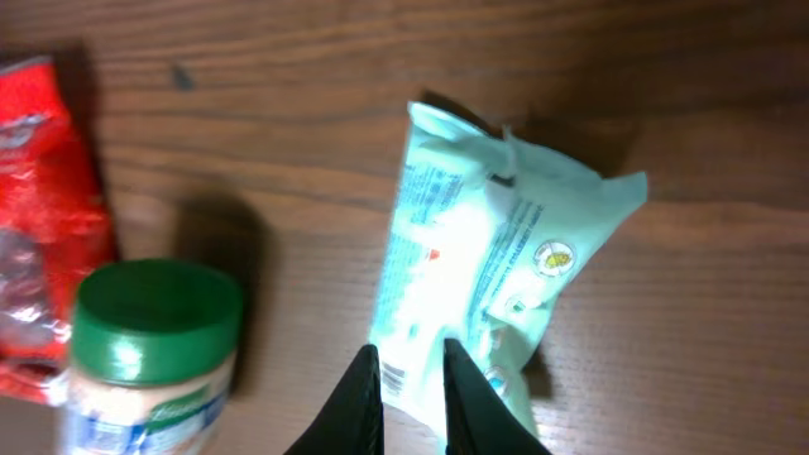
### How far is the mint wipes pack from the end of the gripper fingers (cm)? Answer in a sentence.
The mint wipes pack is located 6.4 centimeters from the end effector's fingertips.

### The red bag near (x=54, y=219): left or right of the hand? Answer in a sentence.
To line up with the red bag, the gripper must shift left.

### What distance along the pointing axis separates the jaws from the red bag (cm)? Answer in a sentence.
The approach depth from the fingertips to the red bag is about 11.5 centimeters.

